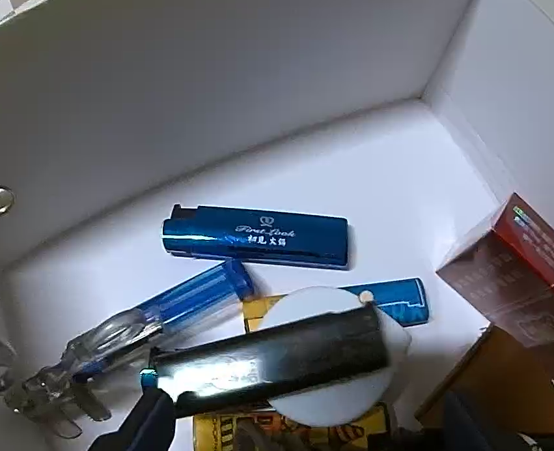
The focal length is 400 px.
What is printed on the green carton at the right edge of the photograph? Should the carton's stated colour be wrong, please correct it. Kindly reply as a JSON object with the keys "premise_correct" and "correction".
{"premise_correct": false, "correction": "The carton at the right edge is red, not green."}

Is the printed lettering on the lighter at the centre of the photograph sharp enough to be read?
Yes, the lettering is sharp enough to be largely legible.

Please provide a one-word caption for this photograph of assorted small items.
Clutter

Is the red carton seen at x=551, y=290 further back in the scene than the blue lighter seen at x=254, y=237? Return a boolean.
False

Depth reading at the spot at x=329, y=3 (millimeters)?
133

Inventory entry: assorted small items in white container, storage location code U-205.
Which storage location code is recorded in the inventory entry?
Location code U-205

